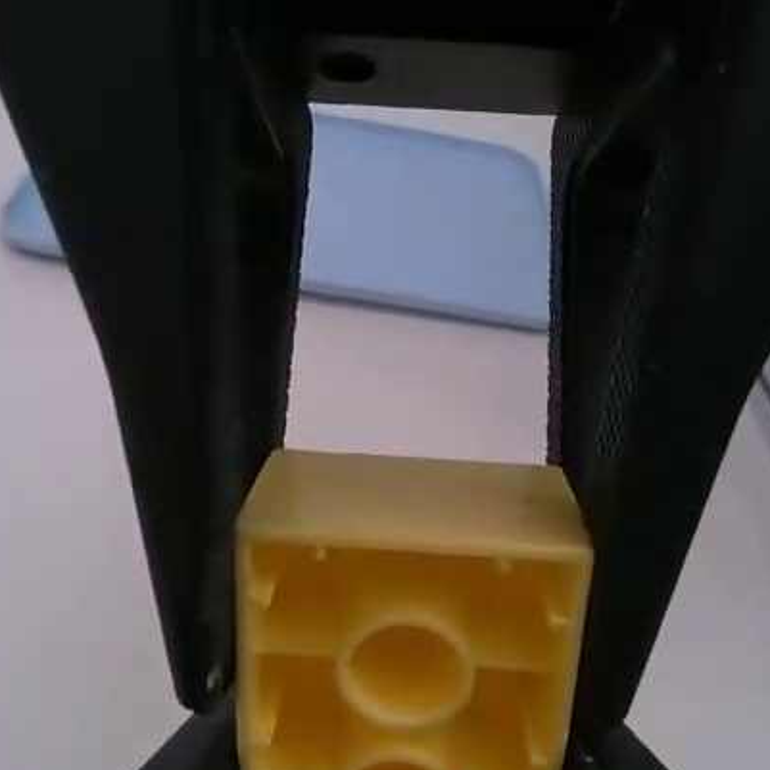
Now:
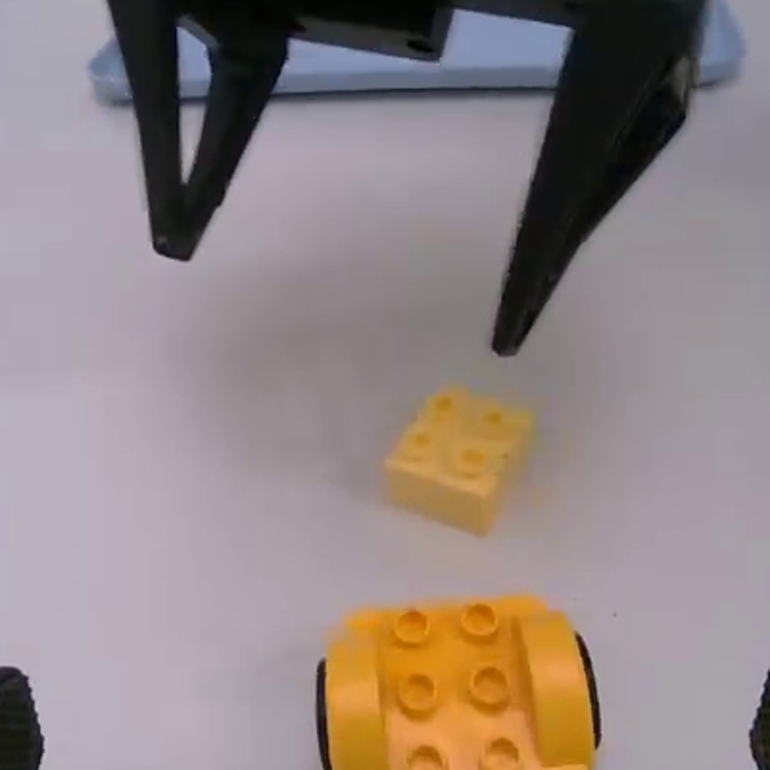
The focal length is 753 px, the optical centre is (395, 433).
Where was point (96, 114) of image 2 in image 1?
[0, 264]
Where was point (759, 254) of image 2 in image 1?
hidden
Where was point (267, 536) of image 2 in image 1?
hidden
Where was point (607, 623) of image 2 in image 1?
out of view
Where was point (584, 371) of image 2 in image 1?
hidden
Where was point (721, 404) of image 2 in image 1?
hidden
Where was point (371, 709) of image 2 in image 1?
out of view
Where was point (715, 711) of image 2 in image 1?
out of view
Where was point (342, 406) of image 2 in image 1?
hidden
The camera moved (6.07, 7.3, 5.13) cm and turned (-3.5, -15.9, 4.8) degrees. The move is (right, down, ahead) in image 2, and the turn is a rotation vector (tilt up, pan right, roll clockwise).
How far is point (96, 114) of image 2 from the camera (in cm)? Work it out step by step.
Match in image 1: (0, 264)
Lens distortion: small
With the camera's turn undone = (0, 264) rotated by (3.5, 15.9, -4.8) degrees = (221, 257)
Shift in y = 257 − 114 = 143 px
Pixels from centre = 257 − 433 = -176 px
Depth = (focal length × move down − pixels from centre × move ahead) ÷ shift = (753 × 7.3 − (-176) × 5.13) ÷ 143 = (5496.9 − (-902.88)) ÷ 143 = 6399.78 ÷ 143 = 44.8 cm
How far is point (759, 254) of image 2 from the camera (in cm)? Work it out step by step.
Match in image 1: hidden, so can't triangulate
Depth by eye ≈ 30.2 cm
